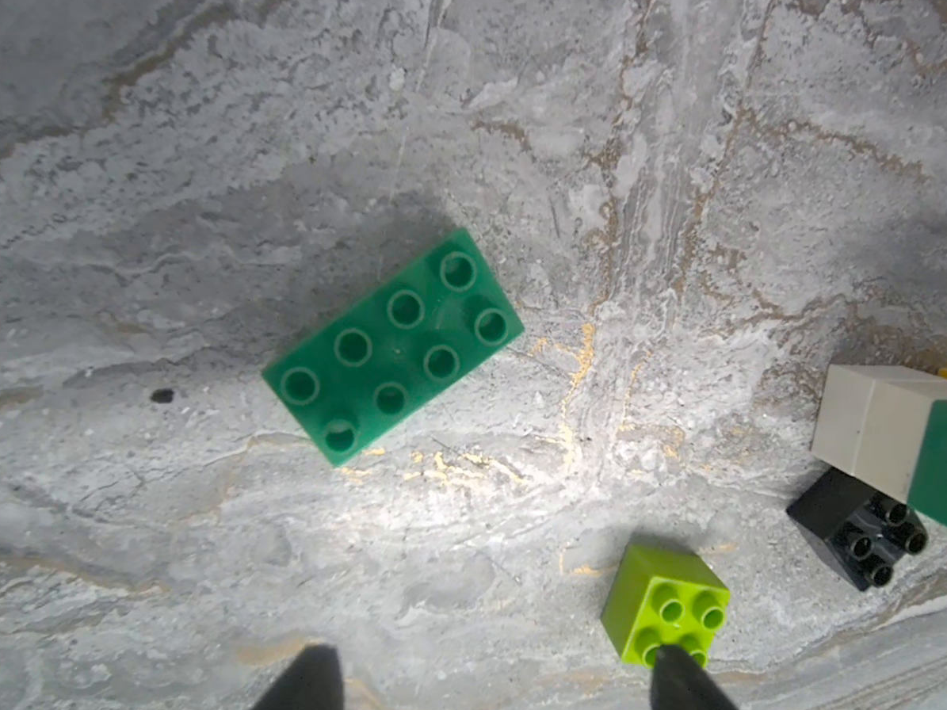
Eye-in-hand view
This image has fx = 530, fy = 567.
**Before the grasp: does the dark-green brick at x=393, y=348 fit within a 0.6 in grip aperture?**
No

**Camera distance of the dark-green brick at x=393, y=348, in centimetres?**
14.0 cm

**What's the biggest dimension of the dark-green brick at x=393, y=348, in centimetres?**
6.2 cm

